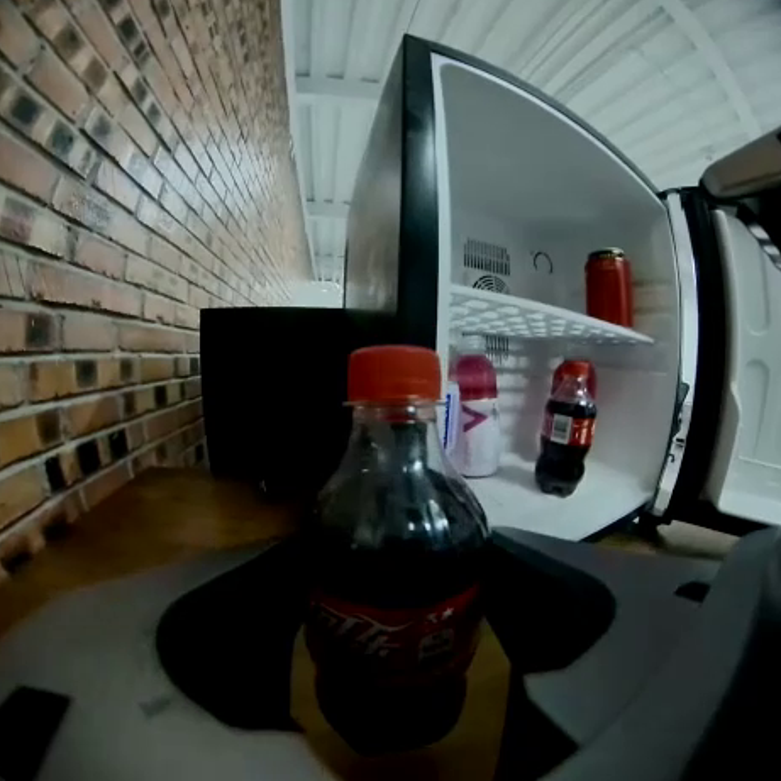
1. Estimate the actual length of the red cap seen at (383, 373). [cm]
roughly 3.3cm
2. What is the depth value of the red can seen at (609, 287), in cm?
roughly 24.7cm
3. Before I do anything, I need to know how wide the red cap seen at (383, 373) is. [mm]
roughly 19mm
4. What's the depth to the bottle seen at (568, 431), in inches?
roughly 9.6in
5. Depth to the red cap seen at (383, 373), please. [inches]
roughly 3.4in
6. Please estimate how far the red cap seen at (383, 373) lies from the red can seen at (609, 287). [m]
roughly 0.361m
